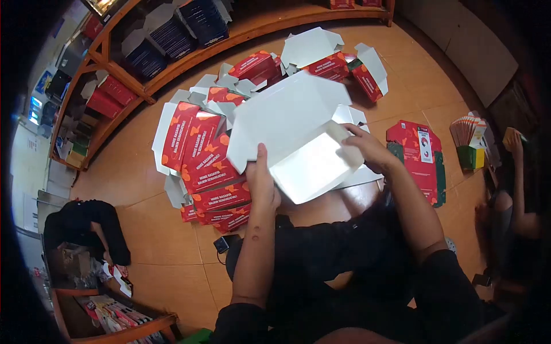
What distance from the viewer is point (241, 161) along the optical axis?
338 mm

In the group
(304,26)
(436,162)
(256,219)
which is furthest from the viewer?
(304,26)

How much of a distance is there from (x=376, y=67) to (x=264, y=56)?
1.620 feet

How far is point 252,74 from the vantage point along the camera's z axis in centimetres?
59.8

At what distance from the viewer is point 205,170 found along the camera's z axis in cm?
40.7

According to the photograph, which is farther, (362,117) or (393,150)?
(362,117)

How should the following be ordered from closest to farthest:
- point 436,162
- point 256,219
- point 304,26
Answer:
point 256,219, point 436,162, point 304,26

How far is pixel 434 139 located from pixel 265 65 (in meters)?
0.81

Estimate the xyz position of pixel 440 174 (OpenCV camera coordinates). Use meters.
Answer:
(0.684, 0.004, 0.524)

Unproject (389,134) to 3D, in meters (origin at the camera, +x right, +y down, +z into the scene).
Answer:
(0.454, -0.164, 0.633)

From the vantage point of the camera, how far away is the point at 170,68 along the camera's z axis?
93.1 cm

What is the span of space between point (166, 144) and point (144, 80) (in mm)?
1163

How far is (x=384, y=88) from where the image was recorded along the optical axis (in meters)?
0.66

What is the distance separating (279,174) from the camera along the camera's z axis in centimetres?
41.5

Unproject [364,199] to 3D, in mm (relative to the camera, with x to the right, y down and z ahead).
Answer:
(302, 93, 586)

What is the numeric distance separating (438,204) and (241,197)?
2.472ft

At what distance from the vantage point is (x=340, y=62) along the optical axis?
0.52 m

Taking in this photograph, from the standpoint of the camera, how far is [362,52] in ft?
1.85

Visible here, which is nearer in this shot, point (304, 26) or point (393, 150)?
point (393, 150)

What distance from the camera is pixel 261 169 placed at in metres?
0.33

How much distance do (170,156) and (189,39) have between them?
3.499 feet

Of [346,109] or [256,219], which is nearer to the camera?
[256,219]

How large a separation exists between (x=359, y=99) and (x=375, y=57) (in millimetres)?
230
